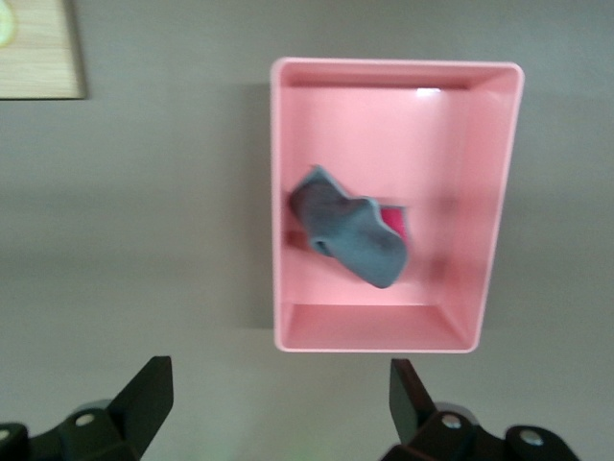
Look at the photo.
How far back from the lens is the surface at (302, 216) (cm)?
46.2
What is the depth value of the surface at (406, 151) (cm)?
47.4
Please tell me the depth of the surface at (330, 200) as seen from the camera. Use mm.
445
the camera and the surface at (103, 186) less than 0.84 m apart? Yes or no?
Yes
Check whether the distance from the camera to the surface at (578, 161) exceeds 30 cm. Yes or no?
Yes
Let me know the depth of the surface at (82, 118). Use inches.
18.0
